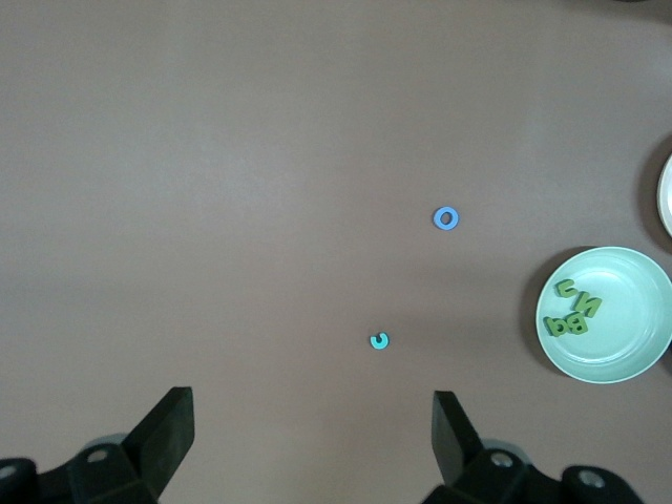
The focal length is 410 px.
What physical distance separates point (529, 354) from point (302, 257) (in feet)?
1.20

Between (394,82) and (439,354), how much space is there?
1.311 feet

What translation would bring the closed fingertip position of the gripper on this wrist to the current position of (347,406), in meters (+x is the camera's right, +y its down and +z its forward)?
(0.022, 0.166, 0.452)

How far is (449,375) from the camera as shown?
1.997 feet

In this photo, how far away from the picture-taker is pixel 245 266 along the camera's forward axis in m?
0.60

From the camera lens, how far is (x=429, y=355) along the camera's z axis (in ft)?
1.99

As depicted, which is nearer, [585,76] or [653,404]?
[585,76]

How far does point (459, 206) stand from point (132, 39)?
0.52m

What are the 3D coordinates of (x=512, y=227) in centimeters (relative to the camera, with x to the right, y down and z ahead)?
(25.1, -4.2, 58.7)

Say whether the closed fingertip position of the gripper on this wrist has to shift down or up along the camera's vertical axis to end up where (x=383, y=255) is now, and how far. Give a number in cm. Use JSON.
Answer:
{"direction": "up", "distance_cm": 6.3}

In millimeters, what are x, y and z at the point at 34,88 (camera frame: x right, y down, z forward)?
(-440, -242, 582)

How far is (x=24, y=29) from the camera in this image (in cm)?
57.6

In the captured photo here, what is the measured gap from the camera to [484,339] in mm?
603

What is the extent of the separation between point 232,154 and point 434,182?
29.2 centimetres

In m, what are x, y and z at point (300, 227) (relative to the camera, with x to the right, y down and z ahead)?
(-0.056, -0.042, 0.593)

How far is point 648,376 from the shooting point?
0.60 meters

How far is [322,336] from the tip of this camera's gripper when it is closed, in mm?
446

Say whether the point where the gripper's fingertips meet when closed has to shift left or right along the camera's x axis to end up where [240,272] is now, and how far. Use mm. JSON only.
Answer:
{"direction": "left", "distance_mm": 135}

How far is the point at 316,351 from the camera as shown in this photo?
609 mm

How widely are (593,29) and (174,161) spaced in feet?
2.03

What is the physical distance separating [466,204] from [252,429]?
46.7cm

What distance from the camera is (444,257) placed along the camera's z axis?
23.33 inches

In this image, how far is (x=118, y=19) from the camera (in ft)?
1.88

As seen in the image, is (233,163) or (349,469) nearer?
(233,163)
